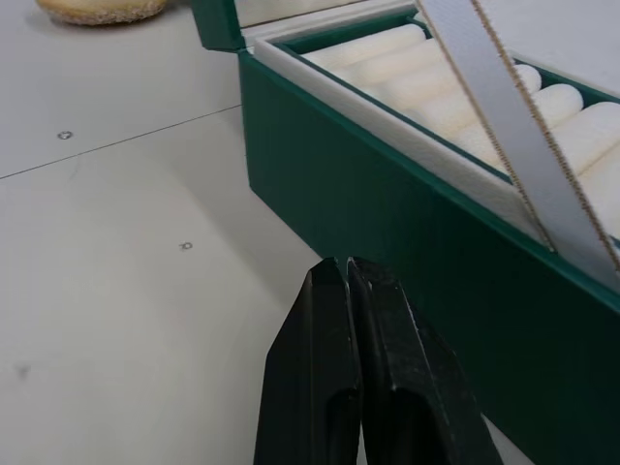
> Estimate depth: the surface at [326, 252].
13.7cm
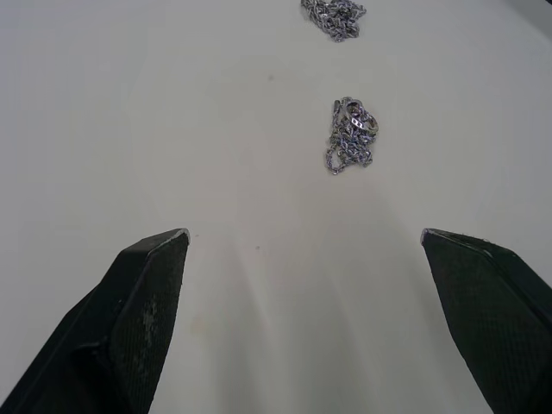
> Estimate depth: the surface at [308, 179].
17.3cm
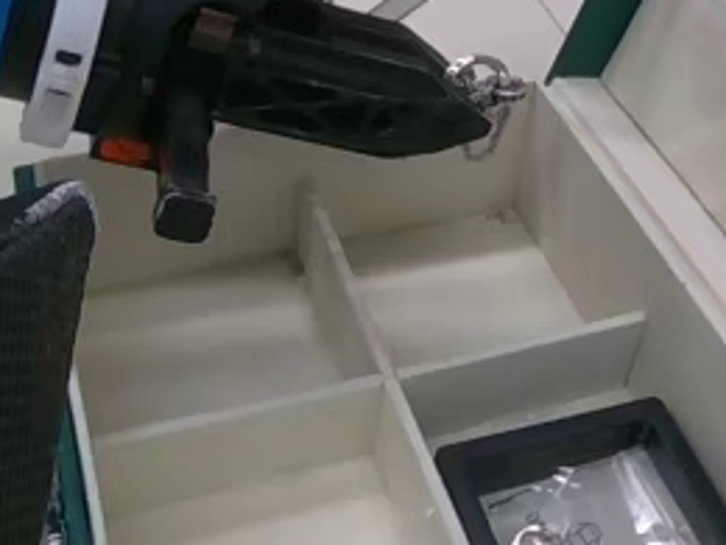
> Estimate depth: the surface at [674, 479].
29.6cm
